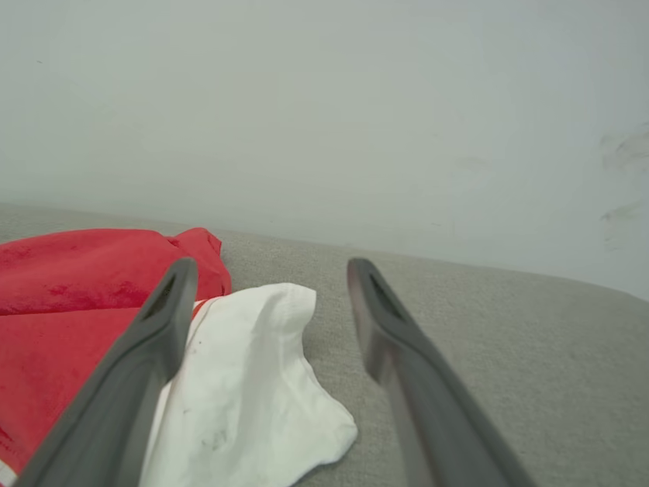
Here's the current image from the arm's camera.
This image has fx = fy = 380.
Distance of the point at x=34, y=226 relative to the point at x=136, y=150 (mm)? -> about 241 mm
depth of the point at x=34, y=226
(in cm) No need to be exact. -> about 38 cm
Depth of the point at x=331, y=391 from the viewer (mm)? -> about 241 mm
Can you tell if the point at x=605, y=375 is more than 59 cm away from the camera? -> no
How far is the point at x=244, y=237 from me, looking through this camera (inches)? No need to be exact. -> about 17 in
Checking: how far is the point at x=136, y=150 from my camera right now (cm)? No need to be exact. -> about 58 cm
